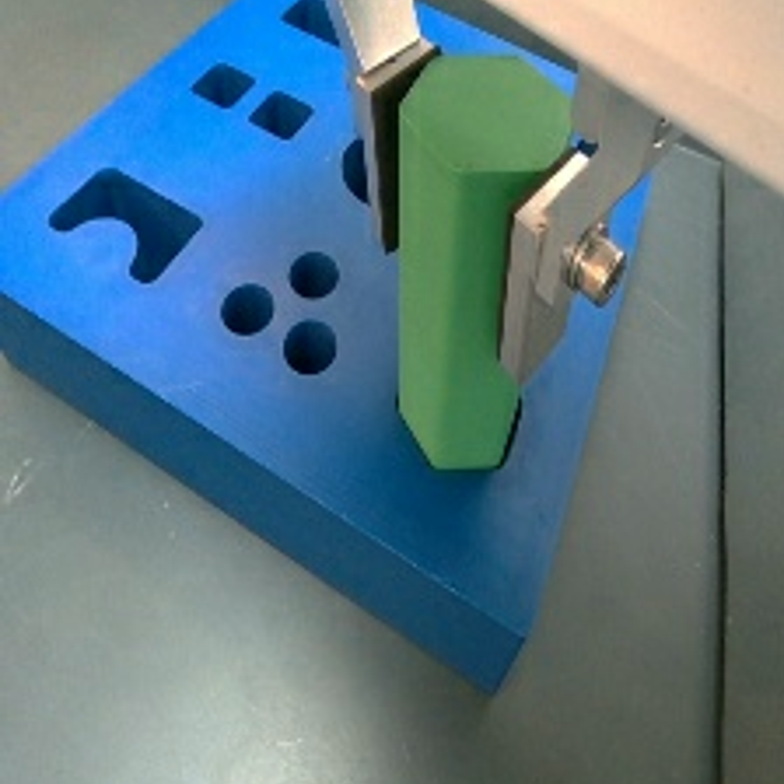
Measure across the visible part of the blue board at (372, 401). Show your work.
Real size ≈ 23.5 cm
Edge pixels: (109, 105), (542, 592)
Size in pixels = √((542 − 109)² + (592 − 105)²) = 652 px
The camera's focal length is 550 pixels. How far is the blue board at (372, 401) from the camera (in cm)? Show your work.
Depth = focal length × real size / size in pixels = 550 × 23.5 / 652 = 19.8 cm
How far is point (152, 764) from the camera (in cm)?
17.2
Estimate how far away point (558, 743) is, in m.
0.189
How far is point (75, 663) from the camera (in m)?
0.183
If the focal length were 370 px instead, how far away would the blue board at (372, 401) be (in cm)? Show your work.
Depth = focal length × real size / size in pixels = 370 × 23.5 / 652 = 13.3 cm
